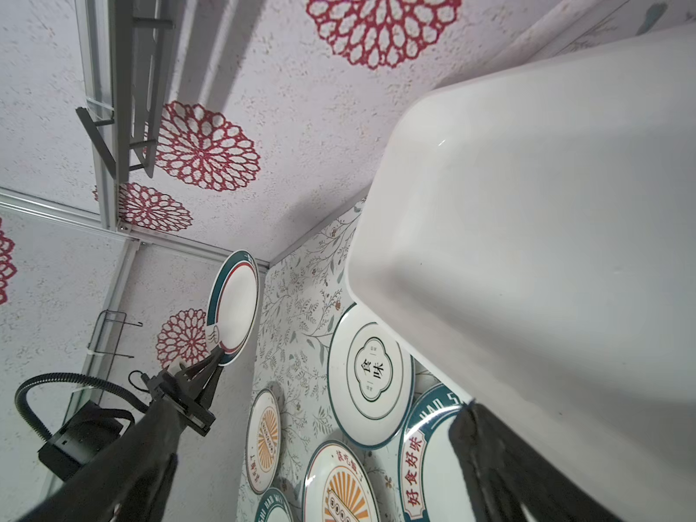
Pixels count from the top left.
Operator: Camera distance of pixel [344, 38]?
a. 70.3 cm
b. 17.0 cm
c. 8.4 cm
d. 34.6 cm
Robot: d. 34.6 cm
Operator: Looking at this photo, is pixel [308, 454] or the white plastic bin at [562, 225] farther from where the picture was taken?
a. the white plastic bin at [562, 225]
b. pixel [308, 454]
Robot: b. pixel [308, 454]
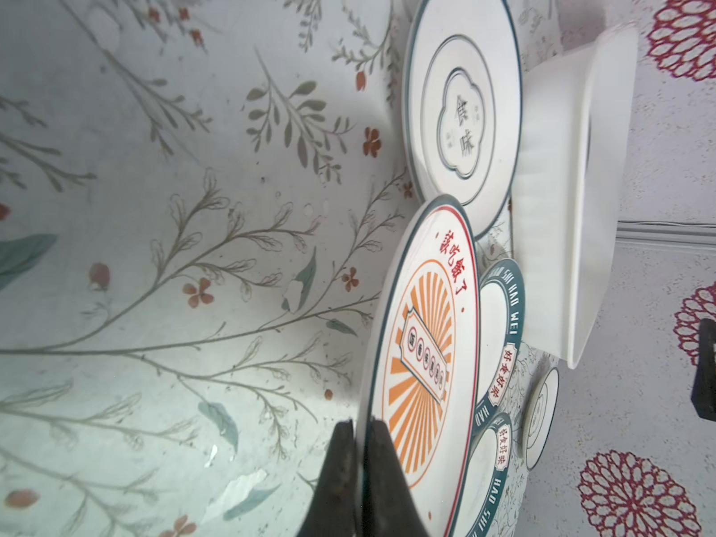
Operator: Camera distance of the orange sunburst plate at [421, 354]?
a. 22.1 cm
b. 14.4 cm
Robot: b. 14.4 cm
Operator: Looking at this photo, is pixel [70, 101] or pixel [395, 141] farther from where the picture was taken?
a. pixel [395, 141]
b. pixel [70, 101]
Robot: a. pixel [395, 141]
